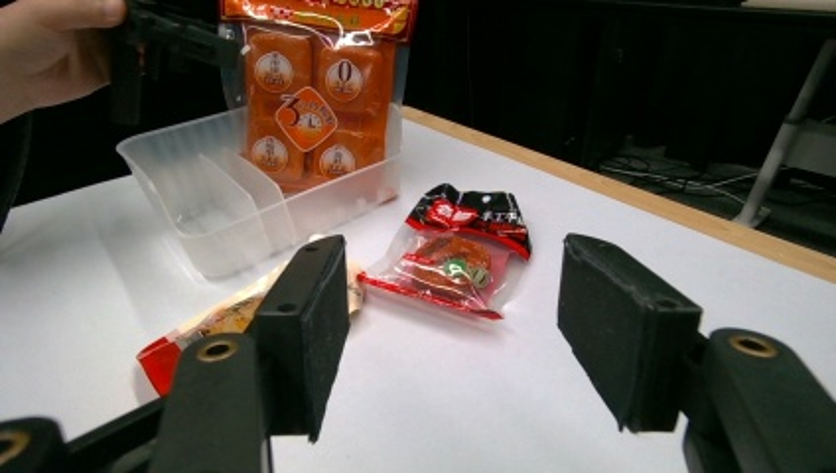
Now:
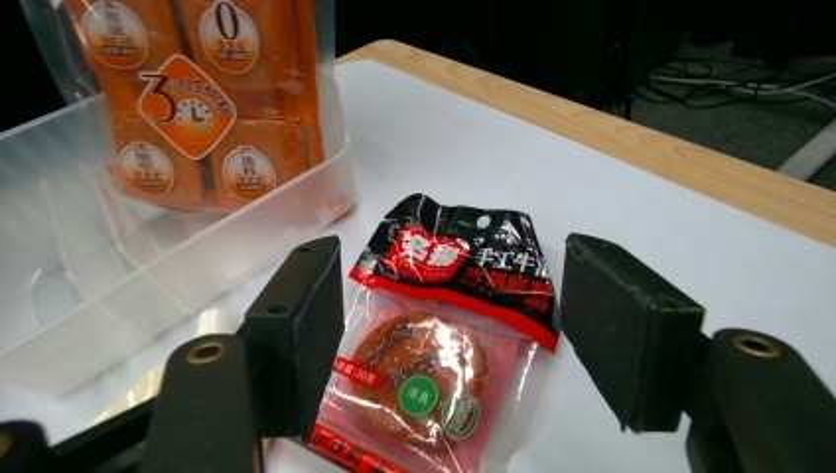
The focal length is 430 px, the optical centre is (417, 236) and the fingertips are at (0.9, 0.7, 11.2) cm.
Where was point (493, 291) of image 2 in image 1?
[493, 230]
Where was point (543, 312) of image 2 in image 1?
[522, 240]
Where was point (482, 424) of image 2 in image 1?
[489, 284]
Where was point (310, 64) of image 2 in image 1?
[386, 101]
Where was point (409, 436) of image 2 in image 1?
[450, 281]
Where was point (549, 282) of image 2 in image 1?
[525, 228]
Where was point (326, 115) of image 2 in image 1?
[390, 133]
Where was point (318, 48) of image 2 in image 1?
[393, 93]
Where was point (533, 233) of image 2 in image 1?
[516, 203]
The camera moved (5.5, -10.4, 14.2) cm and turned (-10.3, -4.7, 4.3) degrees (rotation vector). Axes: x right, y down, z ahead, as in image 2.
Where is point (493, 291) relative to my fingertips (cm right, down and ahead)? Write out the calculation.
In image 1: (493, 230)
Lens distortion: small
With the camera's turn undone = (493, 230) rotated by (10.3, 4.7, -4.3) degrees = (528, 143)
Shift in y = 143 - 291 = -148 px
Pixels from centre = 143 - 236 = -93 px
Depth = (focal length * move down - pixels from centre * move ahead) / shift = (430 * (-10.4) - (-93) * 14.2) / (-148) = (-4472 - (-1320.6)) / (-148) = -3151.4 / (-148) = 21.3 cm
Right of the camera = (x - centre x) * depth / focal length = (493 - 417) * 21.3 / 430 = 3.8 cm
Down from the camera = (y - centre y) * depth / focal length = (291 - 236) * 21.3 / 430 = 2.7 cm
Offset = (right, down, depth) - fingertips = (3.8, 2.7, 21.3) - (0.9, 0.7, 11.2) = (2.9, 2.0, 10.1) cm
Between the fingers? no
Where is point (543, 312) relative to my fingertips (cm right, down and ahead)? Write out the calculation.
In image 1: (522, 240)
Lens distortion: small
With the camera's turn undone = (522, 240) rotated by (10.3, 4.7, -4.3) degrees = (559, 152)
Shift in y = 152 - 312 = -160 px
Pixels from centre = 152 - 236 = -84 px
Depth = (focal length * move down - pixels from centre * move ahead) / shift = (430 * (-10.4) - (-84) * 14.2) / (-160) = (-4472 - (-1192.8)) / (-160) = -3279.2 / (-160) = 20.5 cm
Right of the camera = (x - centre x) * depth / focal length = (543 - 417) * 20.5 / 430 = 6.0 cm
Down from the camera = (y - centre y) * depth / focal length = (312 - 236) * 20.5 / 430 = 3.6 cm
Offset = (right, down, depth) - fingertips = (6.0, 3.6, 20.5) - (0.9, 0.7, 11.2) = (5.1, 2.9, 9.3) cm
Between the fingers? no
